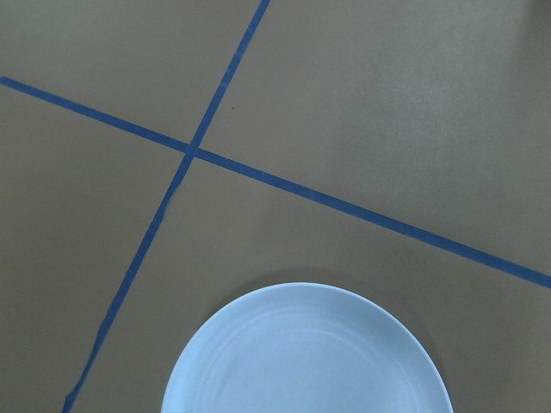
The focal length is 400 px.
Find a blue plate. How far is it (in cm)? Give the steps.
Location: (295, 348)
Opposite edges: (185, 348), (422, 348)
Size in the image = 422 − 185 = 237 px
Real size ≈ 19.5 cm
Distance = focal length × real size / size in the image = 400 × 19.5 / 237 = 32.9 cm
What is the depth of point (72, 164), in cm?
42.0
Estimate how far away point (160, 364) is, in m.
0.360
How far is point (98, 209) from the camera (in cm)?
40.4
